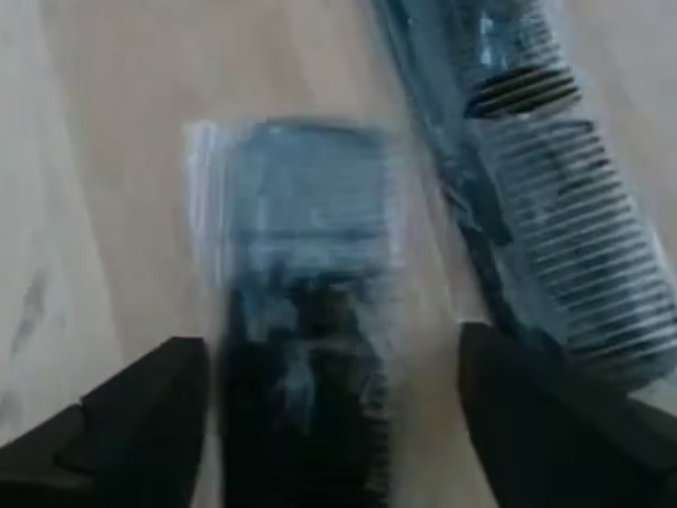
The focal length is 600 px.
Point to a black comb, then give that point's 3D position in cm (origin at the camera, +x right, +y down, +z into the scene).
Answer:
[521,144], at (3.2, -1.9, 10.9)

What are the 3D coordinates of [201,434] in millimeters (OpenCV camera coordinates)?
(-22, 29, 96)

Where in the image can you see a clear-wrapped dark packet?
(305, 347)

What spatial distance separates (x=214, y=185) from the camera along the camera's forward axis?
10.7cm

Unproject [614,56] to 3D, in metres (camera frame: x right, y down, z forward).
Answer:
(0.051, -0.037, 0.117)

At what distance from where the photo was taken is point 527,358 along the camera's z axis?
0.307 feet

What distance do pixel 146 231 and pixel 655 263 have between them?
0.09 meters

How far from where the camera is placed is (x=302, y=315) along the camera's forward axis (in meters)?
0.10

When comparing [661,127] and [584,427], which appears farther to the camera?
[661,127]

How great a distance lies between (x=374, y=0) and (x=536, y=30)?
30mm

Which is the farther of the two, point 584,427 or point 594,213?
point 594,213

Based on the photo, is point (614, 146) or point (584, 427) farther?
point (614, 146)

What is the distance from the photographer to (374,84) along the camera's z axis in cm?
11.2

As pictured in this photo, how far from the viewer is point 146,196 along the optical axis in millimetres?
107

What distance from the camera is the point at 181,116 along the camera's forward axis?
4.31 inches

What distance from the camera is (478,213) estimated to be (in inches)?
4.17

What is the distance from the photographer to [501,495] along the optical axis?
0.09 meters
